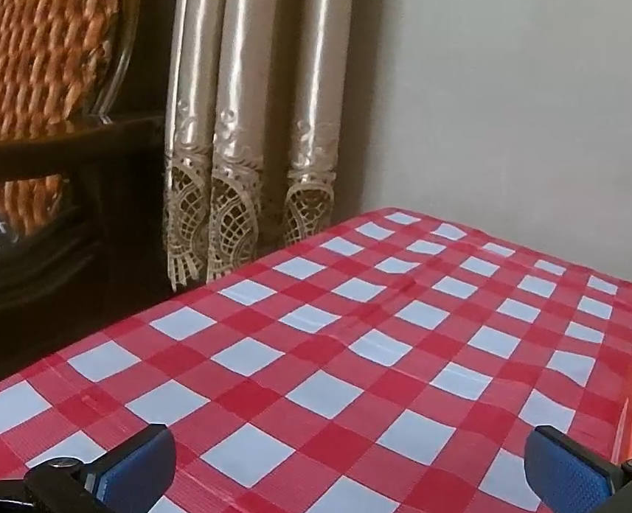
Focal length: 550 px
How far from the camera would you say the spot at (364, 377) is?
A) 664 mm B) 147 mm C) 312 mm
C
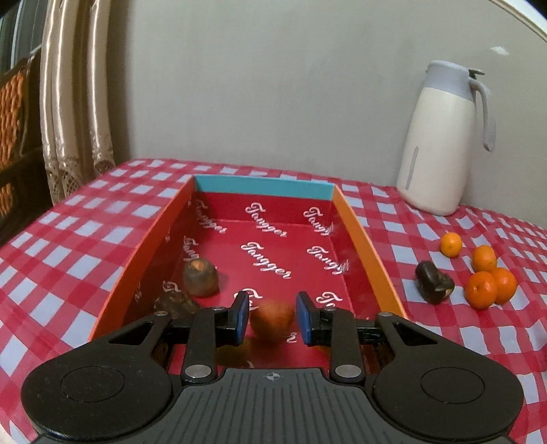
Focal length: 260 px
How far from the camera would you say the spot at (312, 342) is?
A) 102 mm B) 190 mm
A
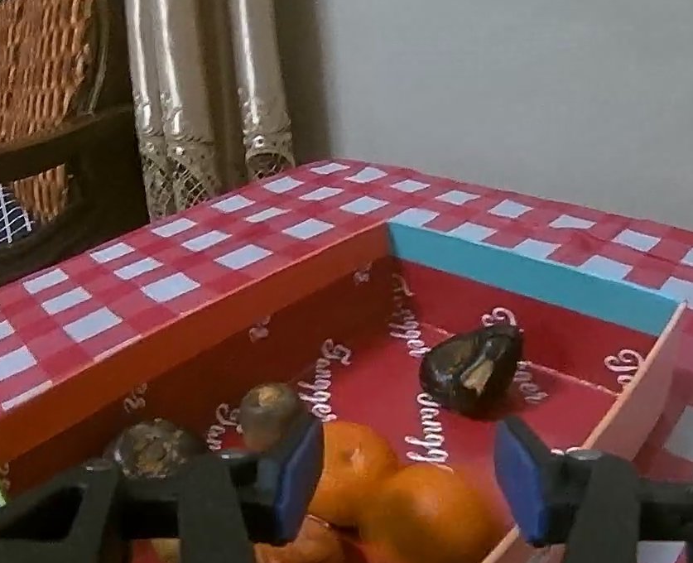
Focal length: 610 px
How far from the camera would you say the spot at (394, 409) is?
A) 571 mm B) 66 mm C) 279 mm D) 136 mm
C
